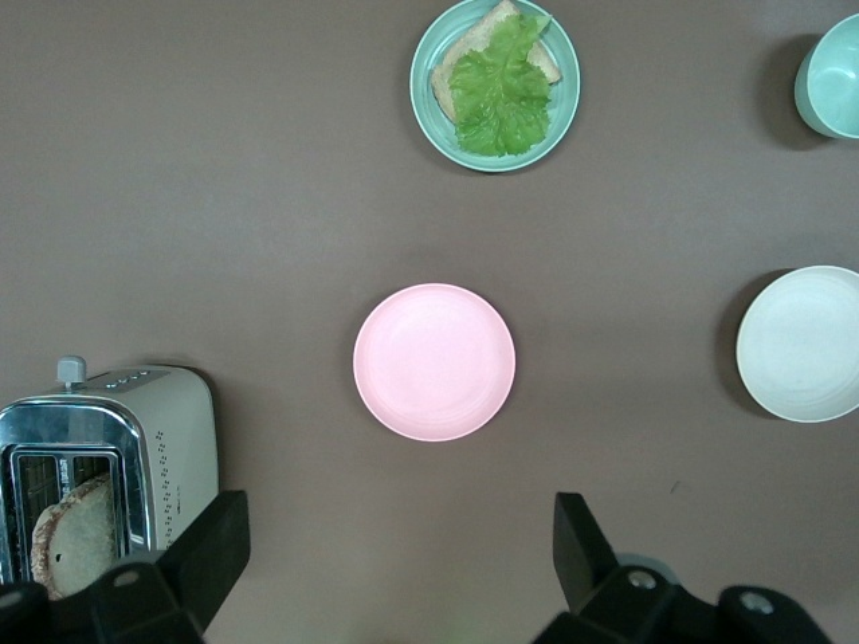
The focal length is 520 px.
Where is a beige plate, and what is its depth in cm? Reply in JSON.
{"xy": [804, 344], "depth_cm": 65.4}
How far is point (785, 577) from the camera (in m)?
0.697
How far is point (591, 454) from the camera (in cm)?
67.8
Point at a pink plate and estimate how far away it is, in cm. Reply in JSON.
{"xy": [432, 361], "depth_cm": 65.9}
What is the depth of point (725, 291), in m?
0.658
